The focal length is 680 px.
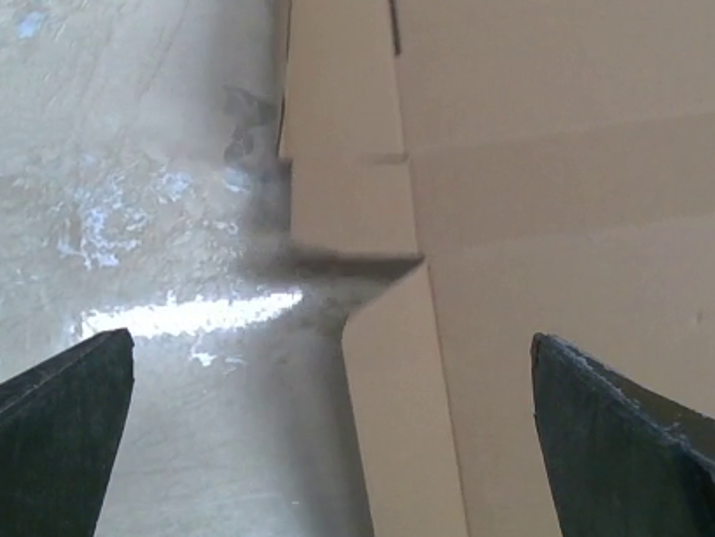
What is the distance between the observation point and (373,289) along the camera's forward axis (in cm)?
38.0

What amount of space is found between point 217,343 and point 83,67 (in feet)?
0.488

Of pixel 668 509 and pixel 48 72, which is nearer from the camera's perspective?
pixel 668 509

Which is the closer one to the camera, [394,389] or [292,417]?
[394,389]

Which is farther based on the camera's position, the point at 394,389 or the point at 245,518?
the point at 245,518

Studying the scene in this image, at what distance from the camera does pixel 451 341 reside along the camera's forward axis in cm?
30.8

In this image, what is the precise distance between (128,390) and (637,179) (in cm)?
25.2

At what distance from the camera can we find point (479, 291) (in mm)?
309

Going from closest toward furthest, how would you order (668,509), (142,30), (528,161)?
1. (668,509)
2. (528,161)
3. (142,30)

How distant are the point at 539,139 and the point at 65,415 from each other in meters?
0.258

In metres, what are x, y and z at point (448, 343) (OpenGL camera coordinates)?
(0.041, -0.034, -0.308)

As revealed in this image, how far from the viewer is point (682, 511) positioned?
0.260ft

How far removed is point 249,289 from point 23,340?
105 mm

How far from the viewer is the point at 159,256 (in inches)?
12.94

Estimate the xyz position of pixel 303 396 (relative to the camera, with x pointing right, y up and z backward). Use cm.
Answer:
(-2.7, -6.5, -35.1)

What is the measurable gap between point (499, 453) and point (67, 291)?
20.8 cm

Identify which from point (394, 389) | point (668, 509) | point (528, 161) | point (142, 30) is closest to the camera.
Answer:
point (668, 509)

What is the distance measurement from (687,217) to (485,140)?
0.323ft

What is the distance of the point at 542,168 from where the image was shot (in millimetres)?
316

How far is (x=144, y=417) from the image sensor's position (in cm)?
31.5

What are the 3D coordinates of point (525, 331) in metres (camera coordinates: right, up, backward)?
(0.076, -0.028, -0.308)

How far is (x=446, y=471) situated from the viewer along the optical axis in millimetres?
310

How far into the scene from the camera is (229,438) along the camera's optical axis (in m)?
0.331
